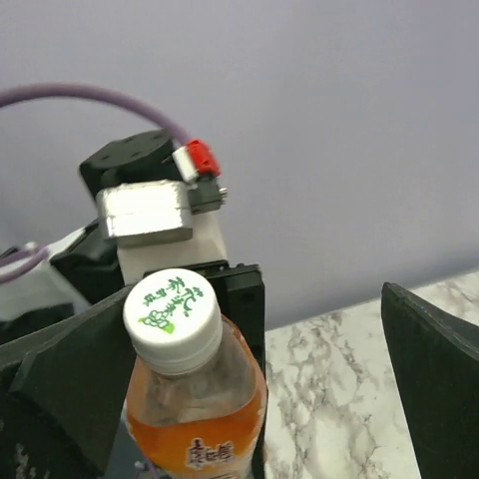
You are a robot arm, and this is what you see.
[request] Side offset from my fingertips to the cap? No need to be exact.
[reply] 3 centimetres to the left.
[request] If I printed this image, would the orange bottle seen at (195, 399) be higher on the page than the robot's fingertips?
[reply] No.
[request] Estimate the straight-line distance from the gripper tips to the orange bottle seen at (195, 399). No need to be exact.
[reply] About 5 centimetres from the orange bottle seen at (195, 399).
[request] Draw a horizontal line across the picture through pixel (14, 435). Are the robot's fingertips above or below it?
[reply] The robot's fingertips appear above pixel (14, 435) in the picture.
